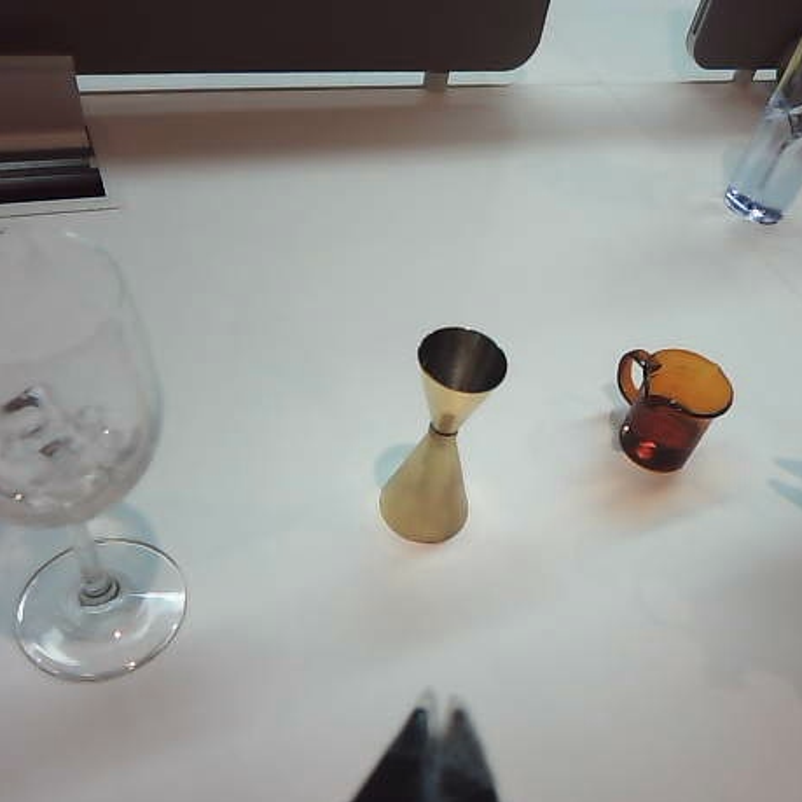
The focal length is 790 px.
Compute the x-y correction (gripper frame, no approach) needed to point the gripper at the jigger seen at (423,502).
It's 4.4 centimetres left and 17.1 centimetres down.

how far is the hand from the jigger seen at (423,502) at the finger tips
I'd put it at 34.4 centimetres.

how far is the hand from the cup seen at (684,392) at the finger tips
I'd put it at 42.0 centimetres.

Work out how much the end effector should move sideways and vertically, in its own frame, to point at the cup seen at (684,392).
Go 11.1 centimetres right and 14.4 centimetres down.

